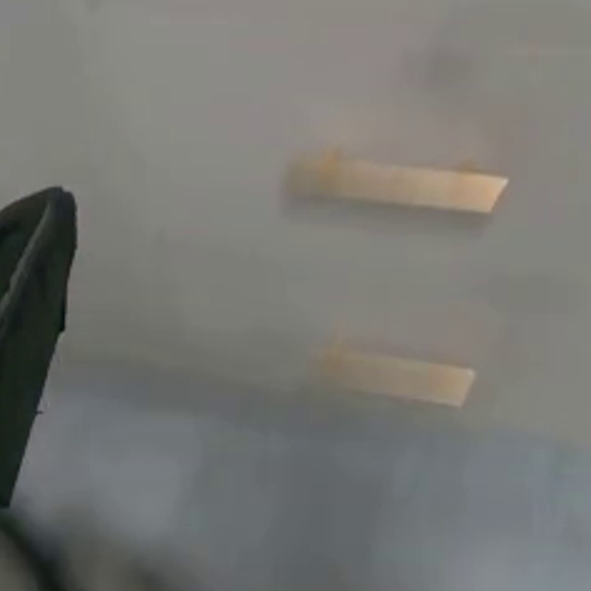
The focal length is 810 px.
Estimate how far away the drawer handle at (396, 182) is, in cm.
55.8
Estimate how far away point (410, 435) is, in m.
0.863
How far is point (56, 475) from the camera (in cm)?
86.8
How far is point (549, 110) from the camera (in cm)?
49.2
